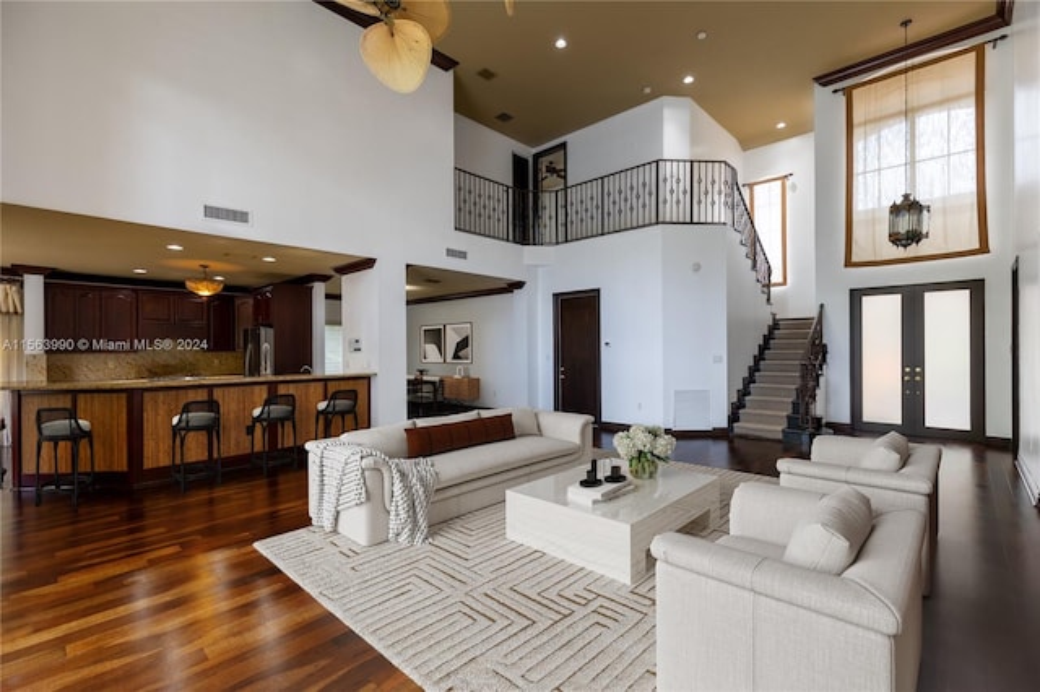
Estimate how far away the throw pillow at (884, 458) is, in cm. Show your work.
Endpoints: (861, 459), (903, 463)
Actual size ≈ 24.9 cm
Apparent size = √((903 - 861)² + (463 - 459)²) = 42 px
Focal length ≈ 490 px
Distance = focal length × actual size / apparent size = 490 × 24.9 / 42 = 290.5 cm
